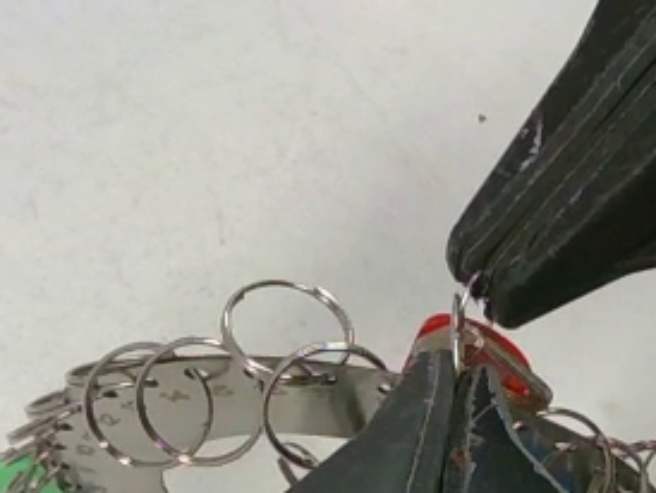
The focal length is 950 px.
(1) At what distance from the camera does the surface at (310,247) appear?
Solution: 0.559 meters
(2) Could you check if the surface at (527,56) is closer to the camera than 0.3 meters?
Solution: No
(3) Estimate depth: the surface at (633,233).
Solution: 0.158 meters
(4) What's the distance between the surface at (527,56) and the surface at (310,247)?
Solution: 0.250 meters
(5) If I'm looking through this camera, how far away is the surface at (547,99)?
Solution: 0.157 meters
